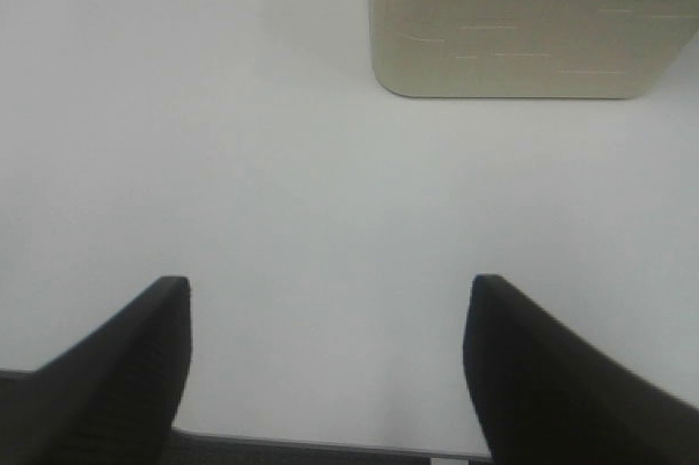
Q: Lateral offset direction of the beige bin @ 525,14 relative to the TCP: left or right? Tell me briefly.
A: Aligning the TCP with the beige bin @ 525,14 requires a shift to the right.
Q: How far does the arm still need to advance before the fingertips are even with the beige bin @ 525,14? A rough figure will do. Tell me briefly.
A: Looking down the gripper's axis, the fingertips are behind the beige bin @ 525,14 by 25 cm.
